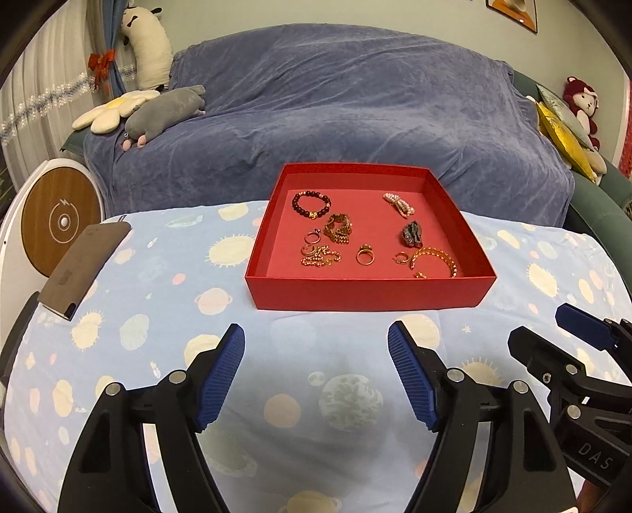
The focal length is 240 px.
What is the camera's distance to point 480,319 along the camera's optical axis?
0.708ft

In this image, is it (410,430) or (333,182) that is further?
(333,182)

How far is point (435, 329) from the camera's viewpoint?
0.214m

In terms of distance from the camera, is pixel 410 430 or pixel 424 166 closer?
pixel 410 430

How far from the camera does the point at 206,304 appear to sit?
0.239m

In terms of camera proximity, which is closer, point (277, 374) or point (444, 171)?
point (277, 374)

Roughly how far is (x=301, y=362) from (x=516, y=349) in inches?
6.44

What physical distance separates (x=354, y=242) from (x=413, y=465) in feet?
0.833

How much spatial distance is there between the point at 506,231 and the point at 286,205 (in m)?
0.374

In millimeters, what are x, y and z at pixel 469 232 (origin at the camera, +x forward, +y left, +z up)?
(242, -175, 38)

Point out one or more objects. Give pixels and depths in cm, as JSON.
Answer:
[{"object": "blue-covered sofa", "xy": [355, 98], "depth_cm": 86.1}, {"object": "grey plush toy", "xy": [165, 108], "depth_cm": 74.2}, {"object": "planet-print tablecloth", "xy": [158, 276], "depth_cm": 26.7}]

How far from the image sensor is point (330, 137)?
2.210ft

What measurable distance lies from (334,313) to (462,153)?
2.503 feet

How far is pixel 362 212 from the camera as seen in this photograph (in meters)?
0.348

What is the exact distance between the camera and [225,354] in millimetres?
88

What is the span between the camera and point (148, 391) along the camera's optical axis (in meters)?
0.062

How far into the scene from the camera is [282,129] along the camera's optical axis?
2.269ft

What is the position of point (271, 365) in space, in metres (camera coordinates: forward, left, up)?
(0.196, 0.040, -0.086)
